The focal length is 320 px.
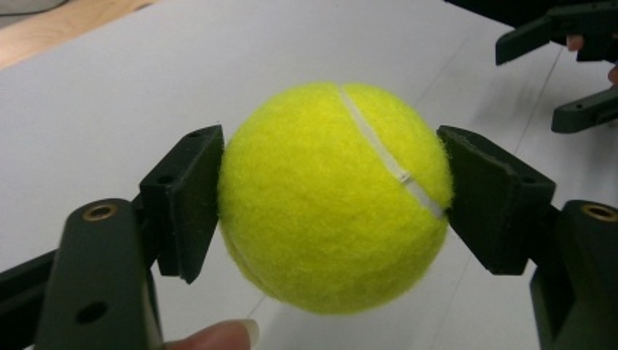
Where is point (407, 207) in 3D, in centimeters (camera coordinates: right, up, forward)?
(1.9, -0.6, 6.0)

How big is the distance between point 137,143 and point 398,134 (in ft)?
0.748

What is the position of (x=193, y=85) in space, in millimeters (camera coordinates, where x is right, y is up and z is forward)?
(-103, 80, 279)

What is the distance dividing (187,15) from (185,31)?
0.105 feet

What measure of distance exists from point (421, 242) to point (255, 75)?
265 millimetres

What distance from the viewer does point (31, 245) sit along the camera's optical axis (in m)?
0.186

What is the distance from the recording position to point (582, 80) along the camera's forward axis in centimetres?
34.4

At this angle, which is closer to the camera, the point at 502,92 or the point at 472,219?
the point at 472,219

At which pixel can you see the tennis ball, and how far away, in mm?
(331, 197), 58 mm

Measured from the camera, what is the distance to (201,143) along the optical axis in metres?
0.087

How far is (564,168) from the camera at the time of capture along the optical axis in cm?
26.7

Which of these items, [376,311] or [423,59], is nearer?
[376,311]

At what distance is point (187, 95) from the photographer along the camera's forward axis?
271 mm

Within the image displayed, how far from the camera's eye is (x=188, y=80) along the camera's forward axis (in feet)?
0.925

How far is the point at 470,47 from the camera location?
1.194 feet

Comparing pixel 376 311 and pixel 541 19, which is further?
pixel 541 19

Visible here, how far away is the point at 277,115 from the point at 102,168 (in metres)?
0.208

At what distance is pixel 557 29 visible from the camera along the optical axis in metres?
0.249
